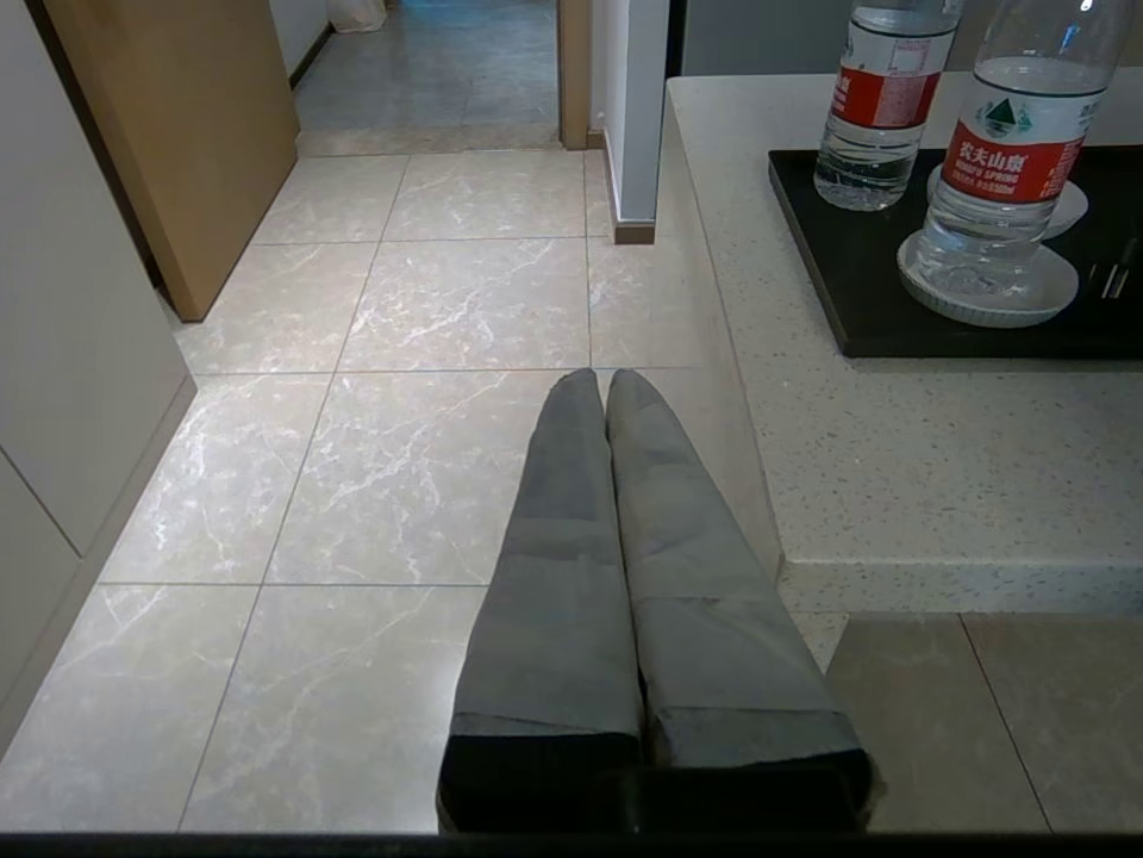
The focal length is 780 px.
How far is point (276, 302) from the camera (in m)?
2.147
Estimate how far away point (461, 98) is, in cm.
331.8
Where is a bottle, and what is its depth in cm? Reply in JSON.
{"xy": [897, 49], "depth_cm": 48.4}
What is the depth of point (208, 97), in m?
2.142
